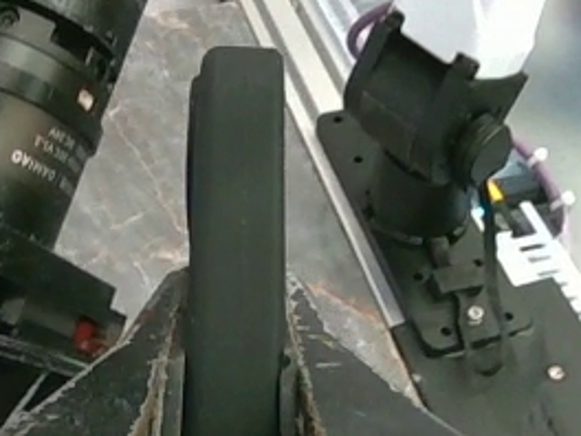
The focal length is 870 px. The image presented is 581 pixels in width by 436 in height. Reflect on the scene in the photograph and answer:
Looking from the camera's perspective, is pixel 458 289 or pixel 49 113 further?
pixel 458 289

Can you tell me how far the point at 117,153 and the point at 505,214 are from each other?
26.3cm

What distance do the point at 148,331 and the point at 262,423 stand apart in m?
0.02

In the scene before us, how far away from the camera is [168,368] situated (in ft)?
0.33

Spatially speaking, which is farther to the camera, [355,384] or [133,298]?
[133,298]

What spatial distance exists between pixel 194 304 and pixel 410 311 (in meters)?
0.42

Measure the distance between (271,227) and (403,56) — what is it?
1.183 ft

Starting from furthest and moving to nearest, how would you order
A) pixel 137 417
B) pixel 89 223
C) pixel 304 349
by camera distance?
pixel 89 223, pixel 304 349, pixel 137 417

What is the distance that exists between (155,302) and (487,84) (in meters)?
0.34

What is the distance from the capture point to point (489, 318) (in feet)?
1.66

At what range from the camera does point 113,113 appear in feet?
2.01

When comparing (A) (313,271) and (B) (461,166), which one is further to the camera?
(A) (313,271)

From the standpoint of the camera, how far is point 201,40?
673mm

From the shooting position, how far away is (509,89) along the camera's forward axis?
453 millimetres

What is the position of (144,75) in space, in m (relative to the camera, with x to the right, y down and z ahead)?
(-0.110, -0.107, 0.640)

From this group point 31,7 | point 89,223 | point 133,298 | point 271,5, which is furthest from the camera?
point 271,5

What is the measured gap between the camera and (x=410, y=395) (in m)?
0.49

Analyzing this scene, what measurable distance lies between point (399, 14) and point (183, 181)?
0.655 feet

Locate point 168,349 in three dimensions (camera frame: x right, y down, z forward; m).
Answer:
(-0.015, 0.016, 0.108)

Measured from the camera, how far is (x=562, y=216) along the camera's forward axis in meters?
0.57

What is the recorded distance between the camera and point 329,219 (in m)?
0.56

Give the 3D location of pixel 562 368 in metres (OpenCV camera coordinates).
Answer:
(0.154, 0.085, 0.501)

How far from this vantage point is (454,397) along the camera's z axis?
0.49 meters
